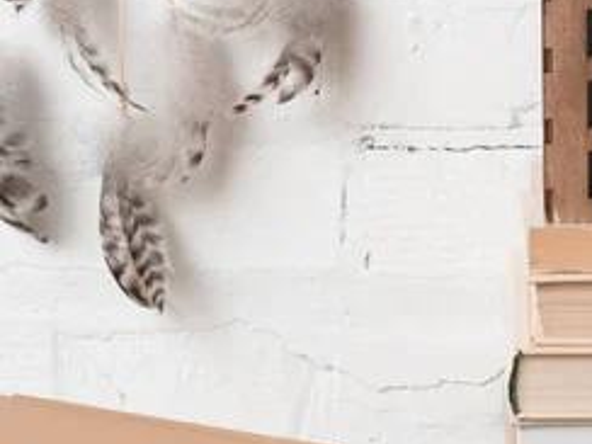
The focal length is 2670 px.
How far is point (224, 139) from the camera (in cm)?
133.4
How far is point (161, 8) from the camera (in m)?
1.322
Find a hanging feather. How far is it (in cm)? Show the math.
Position in the image: (137, 209)
Edges: (137, 120), (139, 304)
Size in the image = sqrt((139 - 137)**2 + (304 - 120)**2) = 184 px
True size ~ 9.1 cm
Distance from the camera = focal length * true size / size in the image = 2670 * 9.1 / 184 = 132.0 cm
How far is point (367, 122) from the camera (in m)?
1.328
